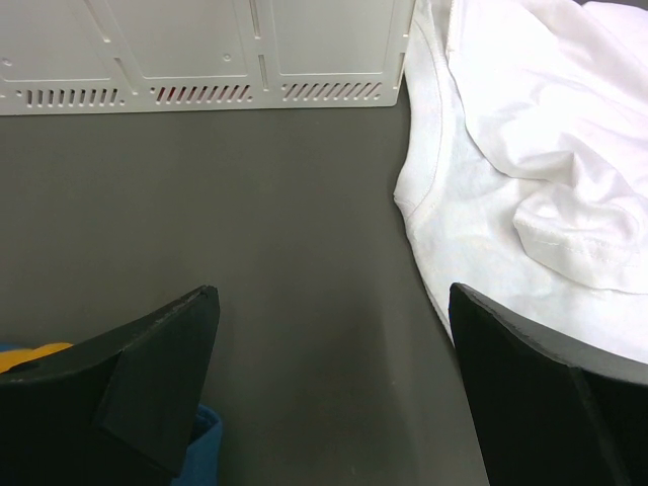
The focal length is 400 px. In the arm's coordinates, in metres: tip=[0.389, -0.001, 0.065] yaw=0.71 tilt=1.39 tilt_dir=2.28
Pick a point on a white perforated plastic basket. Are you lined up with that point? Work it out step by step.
White perforated plastic basket: at (75, 56)
Where the gripper would land if lowered straight down: (330, 332)
Gap right in the picture ~ -0.142 m
Gap up in the picture ~ 0.139 m
Picture right, in the arm's axes = (cos(yaw), sin(yaw)) = (cos(0.71), sin(0.71)) = (0.758, 0.652)
Picture up, in the arm's axes = (-sin(yaw), cos(yaw)) = (-0.652, 0.758)
Move = gap right * picture right + gap up * picture up = -0.142 * (0.758, 0.652) + 0.139 * (-0.652, 0.758) = (-0.198, 0.013) m
Target = tip + move = (0.389, -0.001) + (-0.198, 0.013) = (0.191, 0.012) m
Distance to move = sqrt((-0.198)**2 + 0.013**2) = 0.198 m
Lined up (within 0.02 m)? 0.198 >= 0.02, so no
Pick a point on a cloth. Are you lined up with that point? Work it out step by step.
Cloth: at (520, 194)
Where the gripper would land if lowered straight down: (330, 332)
Gap right in the picture ~ 0.107 m
Gap up in the picture ~ 0.077 m
Picture right, in the arm's axes = (cos(yaw), sin(yaw)) = (cos(0.71), sin(0.71)) = (0.758, 0.652)
Picture up, in the arm's axes = (-sin(yaw), cos(yaw)) = (-0.652, 0.758)
Move = gap right * picture right + gap up * picture up = 0.107 * (0.758, 0.652) + 0.077 * (-0.652, 0.758) = (0.031, 0.128) m
Target = tip + move = (0.389, -0.001) + (0.031, 0.128) = (0.420, 0.127) m
Distance to move = sqrt(0.031**2 + 0.128**2) = 0.132 m
Lined up (within 0.02 m)? 0.132 >= 0.02, so no
